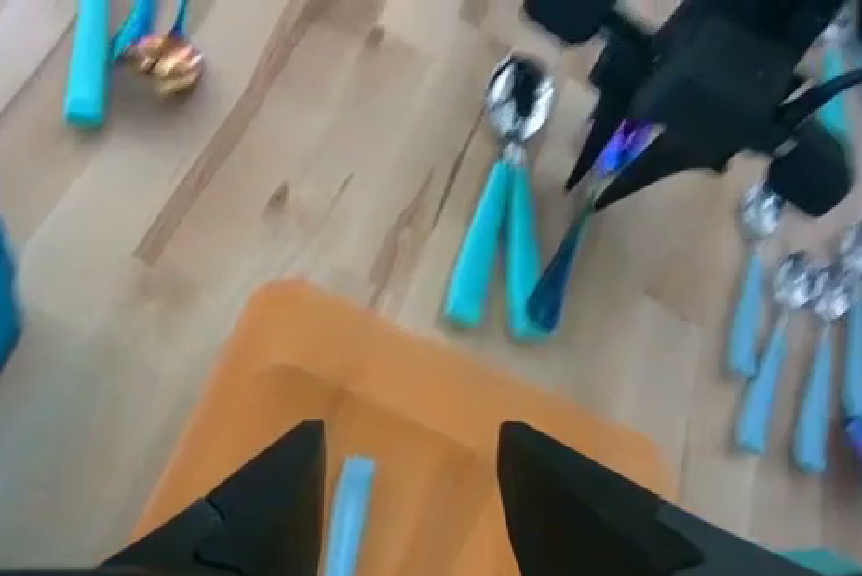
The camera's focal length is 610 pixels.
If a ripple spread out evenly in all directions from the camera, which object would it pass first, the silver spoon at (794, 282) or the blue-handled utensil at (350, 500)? The blue-handled utensil
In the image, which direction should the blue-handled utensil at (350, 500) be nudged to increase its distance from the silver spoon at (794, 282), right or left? Left
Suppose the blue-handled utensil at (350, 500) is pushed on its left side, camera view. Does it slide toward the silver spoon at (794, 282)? Yes
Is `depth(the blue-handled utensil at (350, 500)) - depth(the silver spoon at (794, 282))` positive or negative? Negative
